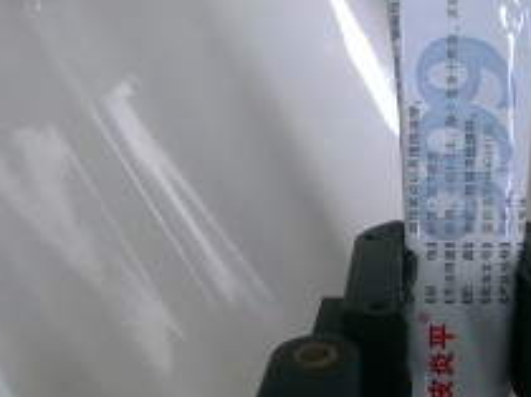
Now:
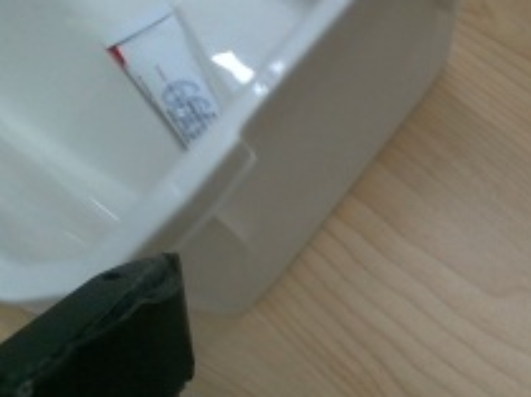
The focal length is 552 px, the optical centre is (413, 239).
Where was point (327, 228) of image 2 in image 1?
hidden
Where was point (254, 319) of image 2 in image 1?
out of view
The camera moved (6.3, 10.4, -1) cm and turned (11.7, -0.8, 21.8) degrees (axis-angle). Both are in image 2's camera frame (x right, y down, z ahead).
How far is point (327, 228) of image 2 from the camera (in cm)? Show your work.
Match in image 1: hidden, so can't triangulate
Depth ≈ 23.6 cm
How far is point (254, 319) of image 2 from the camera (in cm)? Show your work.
Match in image 1: out of view, so can't triangulate
Depth ≈ 22.6 cm
